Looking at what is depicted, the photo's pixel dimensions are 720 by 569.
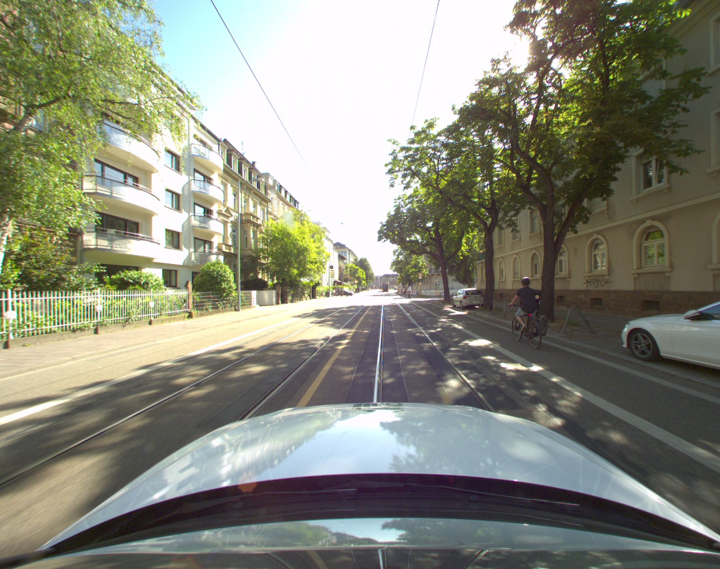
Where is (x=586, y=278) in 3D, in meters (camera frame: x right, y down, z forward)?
(11.59, -0.28, 15.28)

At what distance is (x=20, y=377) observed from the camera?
235 inches

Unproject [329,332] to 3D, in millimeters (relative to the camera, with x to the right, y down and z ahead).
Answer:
(-1062, 1648, 10938)

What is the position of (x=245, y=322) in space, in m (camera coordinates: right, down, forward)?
(-5.48, 1.79, 15.12)

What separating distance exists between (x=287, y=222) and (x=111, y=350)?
85.3ft

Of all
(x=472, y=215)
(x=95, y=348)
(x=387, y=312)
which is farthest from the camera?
(x=387, y=312)

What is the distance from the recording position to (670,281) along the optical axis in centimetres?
1073

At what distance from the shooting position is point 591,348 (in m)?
7.63

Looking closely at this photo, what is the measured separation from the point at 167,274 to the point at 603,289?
28.9 metres

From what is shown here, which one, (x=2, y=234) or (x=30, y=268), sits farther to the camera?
(x=30, y=268)

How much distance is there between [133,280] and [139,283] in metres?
0.34

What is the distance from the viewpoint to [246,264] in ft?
103

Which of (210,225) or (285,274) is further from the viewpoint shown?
(285,274)

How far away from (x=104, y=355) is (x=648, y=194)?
1851 cm

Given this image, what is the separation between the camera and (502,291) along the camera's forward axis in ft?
86.7

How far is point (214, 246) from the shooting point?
29187mm

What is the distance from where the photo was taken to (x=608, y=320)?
12.0 m

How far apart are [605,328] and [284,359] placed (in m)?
10.5

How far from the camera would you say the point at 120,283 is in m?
17.0

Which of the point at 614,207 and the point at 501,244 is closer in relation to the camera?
the point at 614,207

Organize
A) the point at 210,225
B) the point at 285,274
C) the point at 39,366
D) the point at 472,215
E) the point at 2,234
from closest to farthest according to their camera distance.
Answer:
the point at 39,366, the point at 2,234, the point at 472,215, the point at 210,225, the point at 285,274

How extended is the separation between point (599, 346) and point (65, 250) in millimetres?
19548

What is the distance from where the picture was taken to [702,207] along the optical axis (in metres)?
9.51
